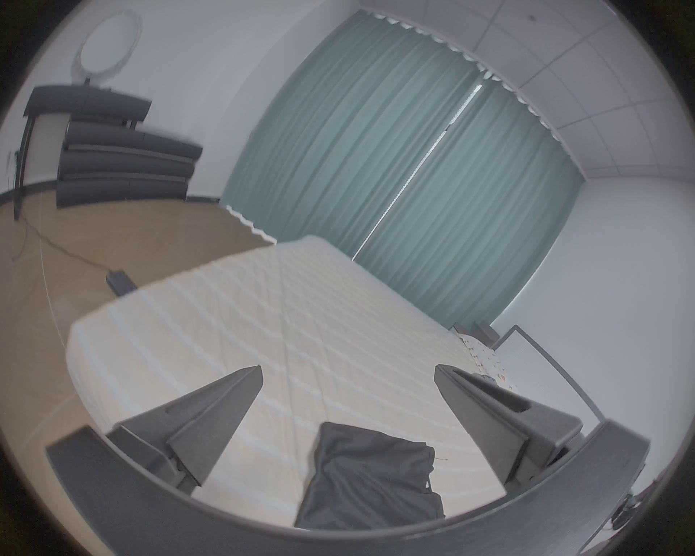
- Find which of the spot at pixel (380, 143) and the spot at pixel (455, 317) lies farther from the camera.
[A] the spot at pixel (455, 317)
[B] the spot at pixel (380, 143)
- [A]
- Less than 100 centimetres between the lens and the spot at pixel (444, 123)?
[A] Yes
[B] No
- [B]
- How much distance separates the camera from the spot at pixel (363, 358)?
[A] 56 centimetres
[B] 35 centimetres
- [A]
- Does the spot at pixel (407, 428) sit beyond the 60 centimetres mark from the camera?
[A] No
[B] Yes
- [A]
